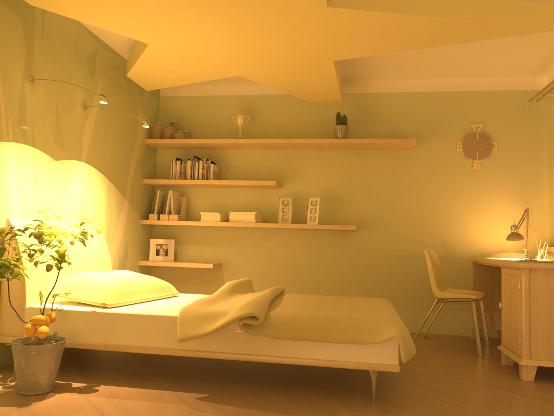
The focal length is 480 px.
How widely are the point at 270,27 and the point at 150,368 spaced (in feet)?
7.40

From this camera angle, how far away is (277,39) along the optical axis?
321 centimetres

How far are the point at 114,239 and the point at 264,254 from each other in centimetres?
143

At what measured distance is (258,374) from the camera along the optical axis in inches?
115

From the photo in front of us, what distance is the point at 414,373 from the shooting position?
3.05m

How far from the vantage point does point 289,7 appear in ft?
9.10

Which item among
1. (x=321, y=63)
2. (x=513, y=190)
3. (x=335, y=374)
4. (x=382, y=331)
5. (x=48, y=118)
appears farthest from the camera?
(x=513, y=190)

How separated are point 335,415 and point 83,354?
6.16 feet

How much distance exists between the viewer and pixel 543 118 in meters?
4.45

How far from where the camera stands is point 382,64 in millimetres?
4257

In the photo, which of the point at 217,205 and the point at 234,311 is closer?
the point at 234,311

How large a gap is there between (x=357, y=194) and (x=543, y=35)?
1996 mm

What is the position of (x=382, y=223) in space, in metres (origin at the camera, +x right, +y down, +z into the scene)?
(1.02, 0.15, 4.62)

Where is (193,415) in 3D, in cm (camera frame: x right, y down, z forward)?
(-38, 95, 220)

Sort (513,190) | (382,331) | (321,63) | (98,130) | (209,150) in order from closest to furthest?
(382,331)
(321,63)
(98,130)
(513,190)
(209,150)

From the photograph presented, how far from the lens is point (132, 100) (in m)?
4.47

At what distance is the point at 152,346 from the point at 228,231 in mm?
2301

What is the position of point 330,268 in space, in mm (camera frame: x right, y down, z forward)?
(523, 586, 4661)

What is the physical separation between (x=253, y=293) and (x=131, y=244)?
62.2 inches

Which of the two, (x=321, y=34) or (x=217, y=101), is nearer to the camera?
(x=321, y=34)

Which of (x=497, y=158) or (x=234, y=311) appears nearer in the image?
(x=234, y=311)

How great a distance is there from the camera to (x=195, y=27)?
121 inches

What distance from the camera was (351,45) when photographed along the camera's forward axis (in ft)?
10.7
